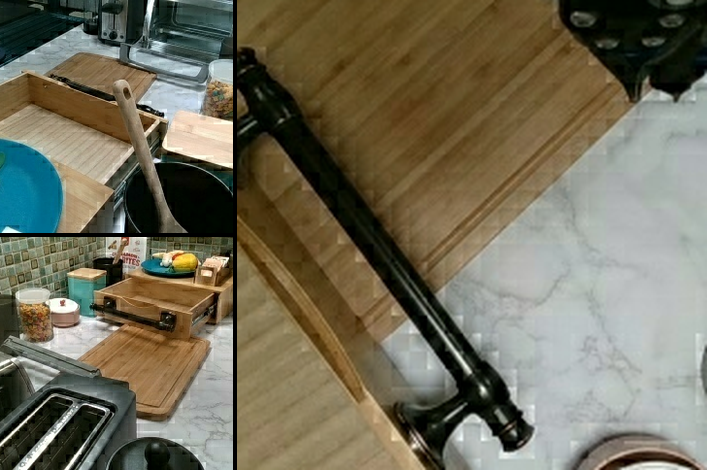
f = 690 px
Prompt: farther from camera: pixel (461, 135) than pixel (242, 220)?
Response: Yes

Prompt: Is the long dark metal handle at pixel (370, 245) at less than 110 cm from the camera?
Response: Yes

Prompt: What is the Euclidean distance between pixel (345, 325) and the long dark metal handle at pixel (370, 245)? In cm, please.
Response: About 6.2 cm

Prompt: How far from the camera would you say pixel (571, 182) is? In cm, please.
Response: About 52.2 cm

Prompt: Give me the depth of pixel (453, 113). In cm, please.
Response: About 51.8 cm

